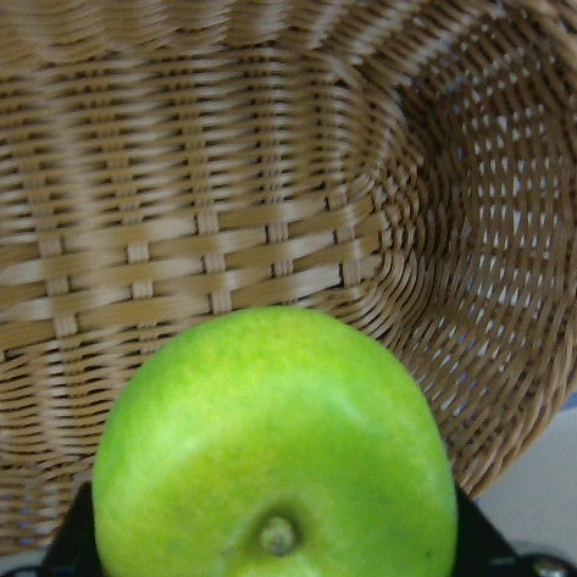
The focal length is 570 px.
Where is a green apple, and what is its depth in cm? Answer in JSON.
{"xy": [272, 450], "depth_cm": 11.1}
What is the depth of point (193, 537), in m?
0.112
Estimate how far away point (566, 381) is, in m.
0.234
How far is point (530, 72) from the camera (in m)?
0.211
